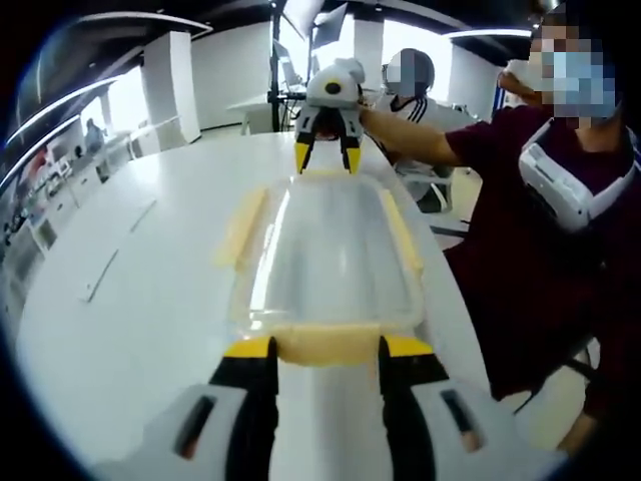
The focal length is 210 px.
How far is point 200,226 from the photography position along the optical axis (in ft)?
0.998

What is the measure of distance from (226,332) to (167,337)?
0.079 metres

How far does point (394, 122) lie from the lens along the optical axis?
367mm

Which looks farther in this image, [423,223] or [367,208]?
[423,223]

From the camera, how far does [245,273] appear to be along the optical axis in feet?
0.503

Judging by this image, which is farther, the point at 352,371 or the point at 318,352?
the point at 352,371

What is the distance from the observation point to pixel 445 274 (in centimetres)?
24.2

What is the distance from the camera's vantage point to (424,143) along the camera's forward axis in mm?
377

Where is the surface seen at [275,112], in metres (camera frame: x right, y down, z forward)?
(-0.226, -0.587, 0.831)

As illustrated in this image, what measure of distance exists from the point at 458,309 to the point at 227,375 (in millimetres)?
242

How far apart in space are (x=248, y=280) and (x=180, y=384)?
141mm

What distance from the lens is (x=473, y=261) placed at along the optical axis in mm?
334

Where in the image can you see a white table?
[130,292]

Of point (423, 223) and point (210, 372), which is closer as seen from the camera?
point (210, 372)

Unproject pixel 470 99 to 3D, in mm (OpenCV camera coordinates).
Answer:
(3440, -3311, 3245)

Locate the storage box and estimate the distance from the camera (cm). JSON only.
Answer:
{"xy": [326, 256], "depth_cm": 21.6}

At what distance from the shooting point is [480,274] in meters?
0.307

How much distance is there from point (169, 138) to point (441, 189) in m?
3.932

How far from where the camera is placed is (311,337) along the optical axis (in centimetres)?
10.9
